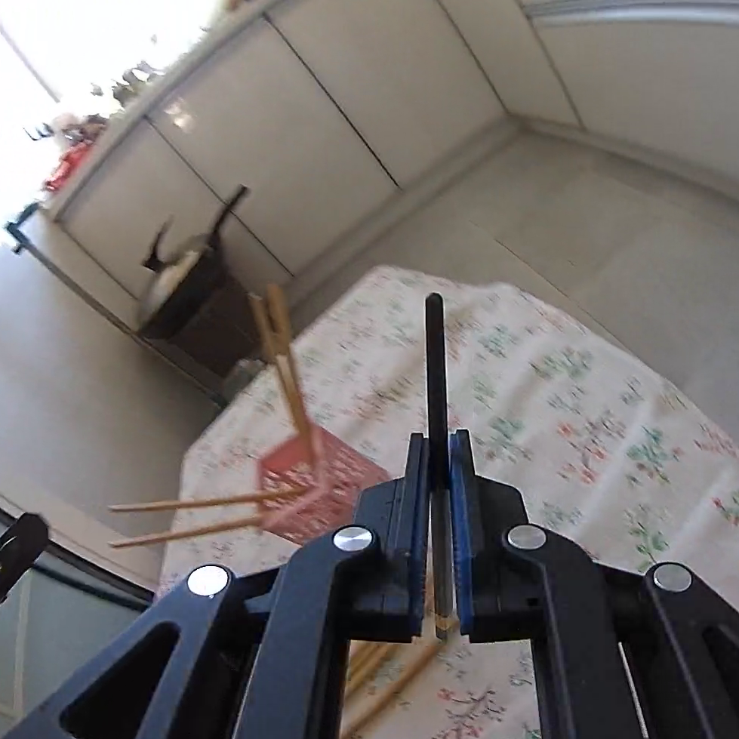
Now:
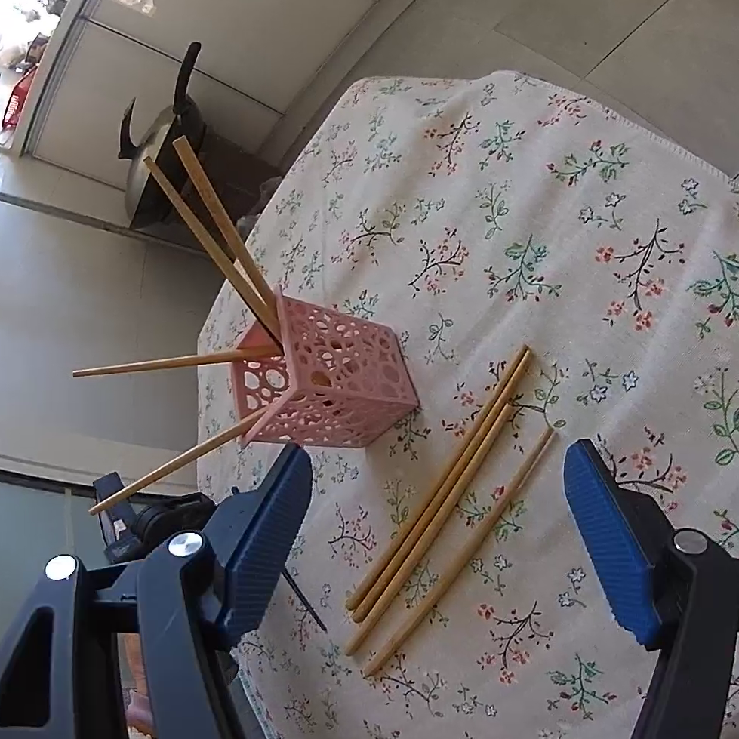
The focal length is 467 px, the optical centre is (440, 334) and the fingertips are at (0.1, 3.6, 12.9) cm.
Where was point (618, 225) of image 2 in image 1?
[577, 410]
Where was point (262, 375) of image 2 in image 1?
[278, 485]
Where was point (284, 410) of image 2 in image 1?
[302, 510]
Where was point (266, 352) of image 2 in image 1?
[288, 467]
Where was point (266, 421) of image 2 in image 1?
[282, 517]
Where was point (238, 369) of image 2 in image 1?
[261, 474]
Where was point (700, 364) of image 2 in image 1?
[628, 504]
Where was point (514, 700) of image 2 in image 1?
out of view
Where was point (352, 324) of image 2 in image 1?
[363, 461]
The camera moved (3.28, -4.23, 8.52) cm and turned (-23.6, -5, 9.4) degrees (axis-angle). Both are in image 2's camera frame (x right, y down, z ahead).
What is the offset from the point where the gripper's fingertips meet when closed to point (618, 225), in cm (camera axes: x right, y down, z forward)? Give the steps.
Match in image 1: (577, 410)
Lens distortion: too large to triangulate
Estimated depth ≈ 24.4 cm
Right of the camera ≈ 10.0 cm
Down from the camera ≈ -6.2 cm
Offset = (right, down, depth) − fingertips = (10.0, -6.2, 24.4) − (0.1, 3.6, 12.9) = (9.9, -9.8, 11.5) cm
Would closing now pinch that exact spot? no
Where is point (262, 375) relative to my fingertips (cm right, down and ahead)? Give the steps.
Match in image 1: (278, 485)
Lens distortion: noticeable, but triangulation still works here
With the camera's turn undone = (278, 485) rotated by (23.6, 5, -9.4) degrees = (339, 306)
Shift in x = 339 − 262 = 77 px
Pixels from centre = 339 − 440 = -101 px
Depth = (focal length × move right − pixels from centre × move ahead) ÷ shift = (467 × 3.28 − (-101) × 8.52) ÷ 77 = (1531.76 − (-860.52)) ÷ 77 = 2392.28 ÷ 77 = 31.1 cm
Right of the camera ≈ -12.5 cm
Down from the camera ≈ 2.8 cm
Offset = (right, down, depth) − fingertips = (-12.5, 2.8, 31.1) − (0.1, 3.6, 12.9) = (-12.6, -0.8, 18.2) cm
Would closing now pinch that exact spot? no
